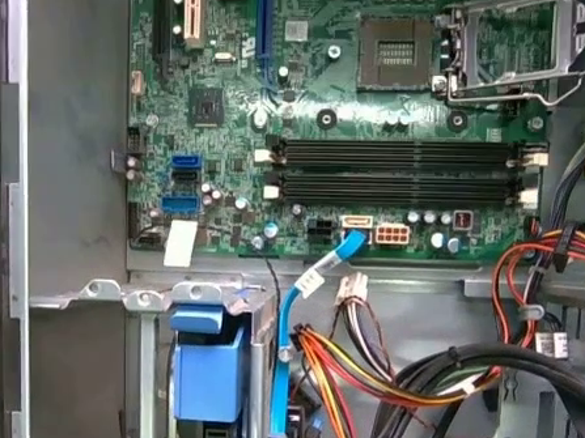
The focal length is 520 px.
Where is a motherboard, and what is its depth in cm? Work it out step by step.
Position in the image: (297, 119)
Endpoints: (130, 118), (547, 118)
Span in the image = 547 - 130 = 417 px
Actual span ≈ 24.4 cm
Distance = focal length × actual span / span in the image = 520 × 24.4 / 417 = 30.4 cm
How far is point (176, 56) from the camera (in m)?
0.31
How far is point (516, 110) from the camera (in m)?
0.29
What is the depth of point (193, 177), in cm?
30.5
